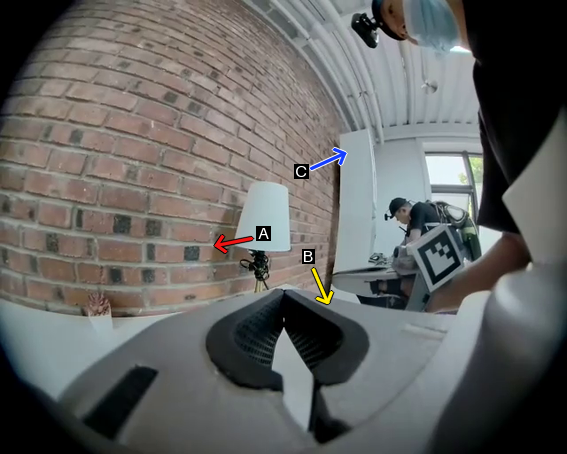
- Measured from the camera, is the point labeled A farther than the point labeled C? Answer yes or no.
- No
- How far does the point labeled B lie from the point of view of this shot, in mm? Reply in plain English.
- The depth at the point labeled B is 81mm.
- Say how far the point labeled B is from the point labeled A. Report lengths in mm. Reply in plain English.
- Between the point labeled B and the point labeled A, the distance is 372mm.
